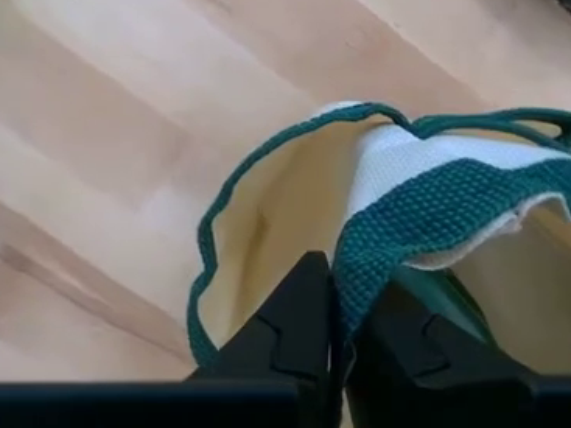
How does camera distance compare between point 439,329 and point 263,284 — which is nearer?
point 439,329

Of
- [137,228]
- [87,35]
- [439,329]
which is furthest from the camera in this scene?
[137,228]

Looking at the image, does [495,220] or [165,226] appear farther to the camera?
[165,226]

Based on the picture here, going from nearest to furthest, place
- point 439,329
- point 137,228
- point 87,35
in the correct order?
point 439,329 < point 87,35 < point 137,228

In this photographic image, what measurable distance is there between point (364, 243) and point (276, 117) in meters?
0.141

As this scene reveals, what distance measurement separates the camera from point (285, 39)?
21.0 centimetres

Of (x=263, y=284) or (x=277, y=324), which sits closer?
(x=277, y=324)

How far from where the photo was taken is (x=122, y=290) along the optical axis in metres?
0.234

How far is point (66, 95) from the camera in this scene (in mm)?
212

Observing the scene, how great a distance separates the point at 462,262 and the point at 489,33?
103 mm

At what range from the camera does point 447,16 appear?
20.9 cm

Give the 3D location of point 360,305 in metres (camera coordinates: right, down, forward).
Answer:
(0.012, 0.014, 0.081)

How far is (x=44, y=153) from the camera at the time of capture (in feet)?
0.714

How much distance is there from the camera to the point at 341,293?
3.33 inches

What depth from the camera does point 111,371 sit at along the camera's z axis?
24.3 cm

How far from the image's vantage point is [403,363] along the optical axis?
63 millimetres

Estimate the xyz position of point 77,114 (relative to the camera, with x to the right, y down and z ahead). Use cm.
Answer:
(-8.9, -4.2, 21.4)

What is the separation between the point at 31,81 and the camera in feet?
0.690

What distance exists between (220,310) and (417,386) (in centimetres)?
18.9

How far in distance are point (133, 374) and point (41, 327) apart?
0.047 metres

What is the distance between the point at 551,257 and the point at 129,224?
195 millimetres

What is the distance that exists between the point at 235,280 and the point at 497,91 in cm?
14.4

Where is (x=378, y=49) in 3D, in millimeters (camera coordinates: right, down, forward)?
(40, -70, 212)
